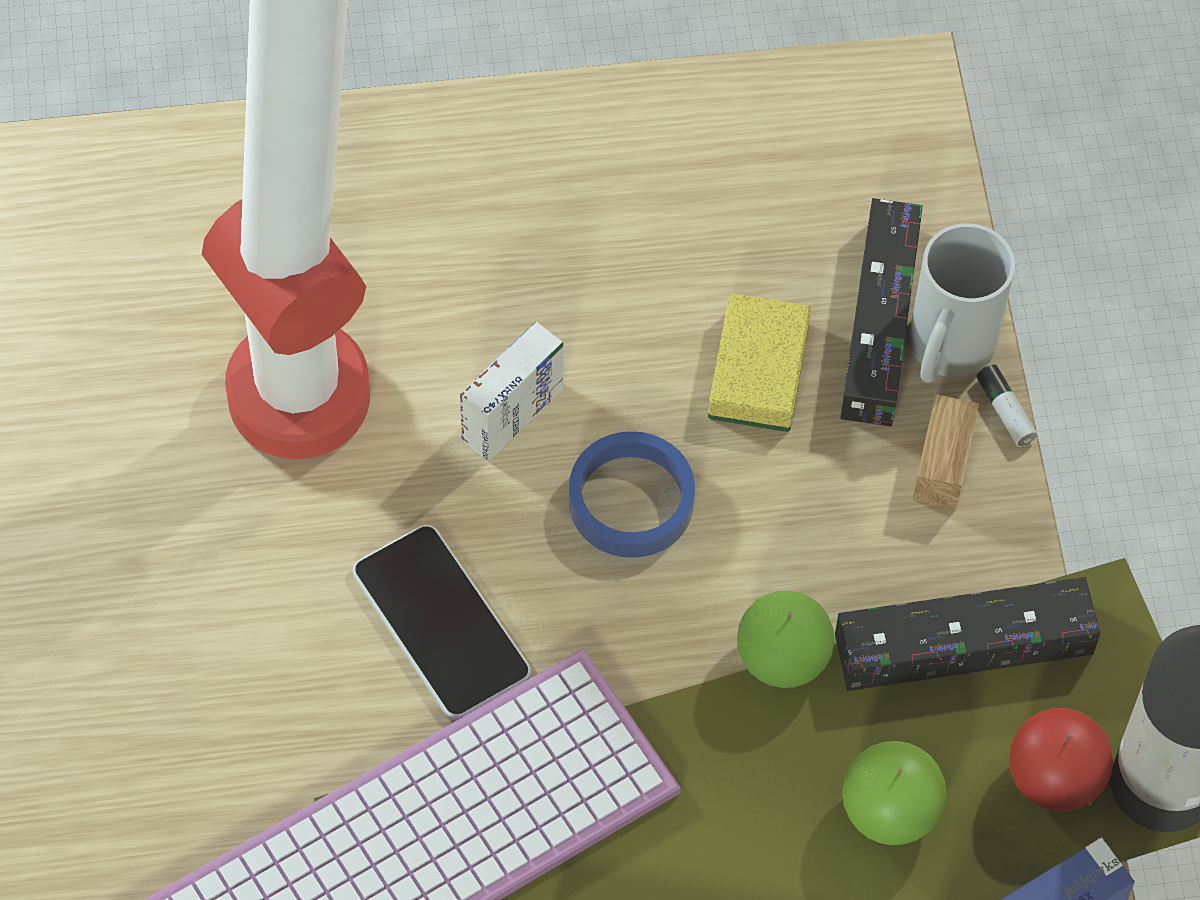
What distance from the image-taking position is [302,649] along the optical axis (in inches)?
100.99

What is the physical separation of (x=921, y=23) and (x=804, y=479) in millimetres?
1220

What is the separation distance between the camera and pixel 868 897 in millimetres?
2480

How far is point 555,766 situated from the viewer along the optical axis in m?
2.50

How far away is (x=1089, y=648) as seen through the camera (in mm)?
2560

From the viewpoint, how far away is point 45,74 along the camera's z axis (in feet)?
12.12

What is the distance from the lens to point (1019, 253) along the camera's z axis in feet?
11.85

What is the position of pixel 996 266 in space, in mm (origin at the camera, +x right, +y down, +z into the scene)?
(299, -138, 2638)

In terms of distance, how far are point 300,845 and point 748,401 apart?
48.1 cm

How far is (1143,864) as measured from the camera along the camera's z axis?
10.810ft

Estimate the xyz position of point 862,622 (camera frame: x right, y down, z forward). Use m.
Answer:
(0.190, 0.125, 2.540)

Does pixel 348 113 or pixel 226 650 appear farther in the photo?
pixel 348 113

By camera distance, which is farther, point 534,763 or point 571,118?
point 571,118

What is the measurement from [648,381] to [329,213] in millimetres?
358

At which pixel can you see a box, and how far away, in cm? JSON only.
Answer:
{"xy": [512, 391], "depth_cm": 258.6}

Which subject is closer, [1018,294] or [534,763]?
[534,763]

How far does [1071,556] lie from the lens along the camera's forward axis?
3.45 meters

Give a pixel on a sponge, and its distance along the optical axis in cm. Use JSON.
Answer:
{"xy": [759, 362], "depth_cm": 265.2}

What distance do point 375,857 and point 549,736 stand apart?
154 mm
